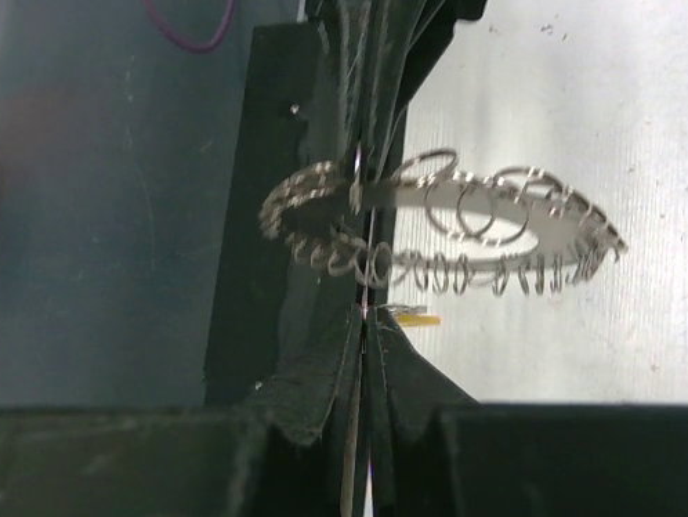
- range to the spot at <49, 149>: 593 mm
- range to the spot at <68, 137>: 586 mm
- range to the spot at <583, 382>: 368 mm
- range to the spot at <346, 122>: 155 mm
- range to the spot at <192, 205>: 513 mm
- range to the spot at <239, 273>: 482 mm
